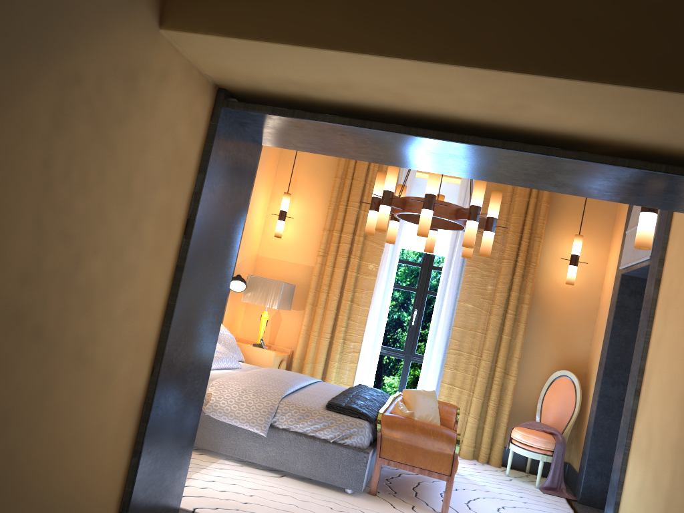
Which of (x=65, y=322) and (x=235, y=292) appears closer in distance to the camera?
(x=65, y=322)

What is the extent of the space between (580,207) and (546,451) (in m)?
2.64

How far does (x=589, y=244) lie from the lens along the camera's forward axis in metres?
6.42

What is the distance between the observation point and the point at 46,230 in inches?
72.9

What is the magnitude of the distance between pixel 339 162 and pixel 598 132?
4.70 meters

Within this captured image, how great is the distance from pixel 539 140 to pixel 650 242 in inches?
45.6

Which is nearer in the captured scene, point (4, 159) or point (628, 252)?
point (4, 159)

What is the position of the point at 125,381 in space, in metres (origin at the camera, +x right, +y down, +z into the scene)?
(-0.91, 0.47, 2.48)

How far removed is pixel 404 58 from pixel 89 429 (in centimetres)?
182

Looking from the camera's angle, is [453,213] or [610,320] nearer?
[453,213]

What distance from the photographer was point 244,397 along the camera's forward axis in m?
4.45

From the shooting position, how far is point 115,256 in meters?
2.24

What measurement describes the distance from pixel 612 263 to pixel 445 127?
4293 mm

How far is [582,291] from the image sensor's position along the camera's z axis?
21.0ft

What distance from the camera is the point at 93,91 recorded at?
1938mm

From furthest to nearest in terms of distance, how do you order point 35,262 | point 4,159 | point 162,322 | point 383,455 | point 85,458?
point 383,455, point 162,322, point 85,458, point 35,262, point 4,159

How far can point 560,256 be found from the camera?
6.47 metres

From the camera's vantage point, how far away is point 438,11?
202 cm

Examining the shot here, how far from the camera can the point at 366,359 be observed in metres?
6.60

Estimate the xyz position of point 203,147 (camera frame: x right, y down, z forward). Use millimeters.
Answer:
(-642, -563, 2741)

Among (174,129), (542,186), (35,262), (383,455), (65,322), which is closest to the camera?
(35,262)

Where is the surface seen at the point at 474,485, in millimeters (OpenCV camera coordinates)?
(1172, 1917, 5233)

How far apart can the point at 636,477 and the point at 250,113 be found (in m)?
3.62
